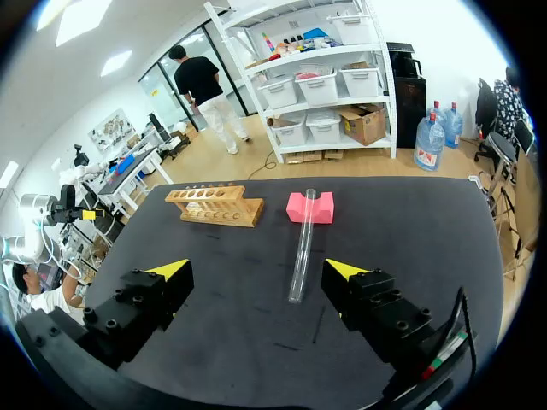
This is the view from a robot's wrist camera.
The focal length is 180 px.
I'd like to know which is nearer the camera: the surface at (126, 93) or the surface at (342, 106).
the surface at (342, 106)
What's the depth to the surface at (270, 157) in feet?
approximately 6.6 feet
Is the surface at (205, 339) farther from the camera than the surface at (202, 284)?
no
